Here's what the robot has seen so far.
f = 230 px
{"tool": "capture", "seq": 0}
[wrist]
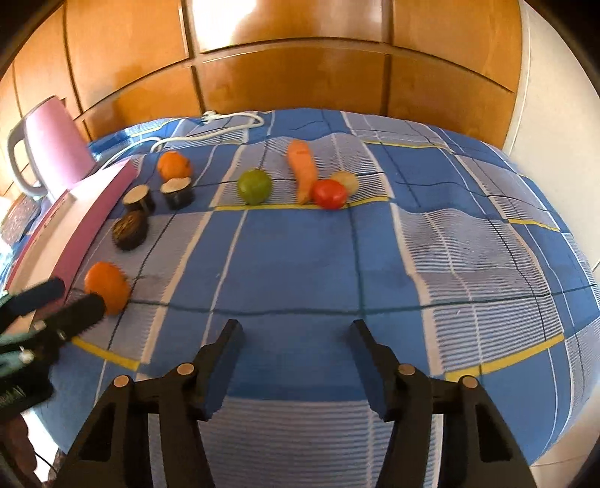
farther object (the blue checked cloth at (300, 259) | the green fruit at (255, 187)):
the green fruit
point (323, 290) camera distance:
14 centimeters
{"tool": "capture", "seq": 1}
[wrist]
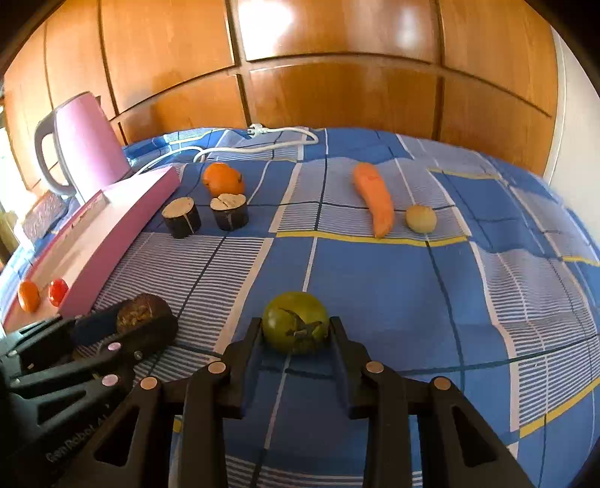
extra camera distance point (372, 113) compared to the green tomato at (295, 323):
26 centimeters
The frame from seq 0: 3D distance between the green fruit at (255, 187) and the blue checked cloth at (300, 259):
8 centimeters
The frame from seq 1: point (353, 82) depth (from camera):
32 centimeters
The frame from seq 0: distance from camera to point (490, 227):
18 centimeters
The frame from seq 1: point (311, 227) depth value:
19 centimeters
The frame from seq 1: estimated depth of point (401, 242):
17 centimeters
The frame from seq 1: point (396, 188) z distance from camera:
22 centimeters
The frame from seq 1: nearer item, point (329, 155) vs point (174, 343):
point (174, 343)
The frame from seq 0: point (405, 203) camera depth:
20 centimeters
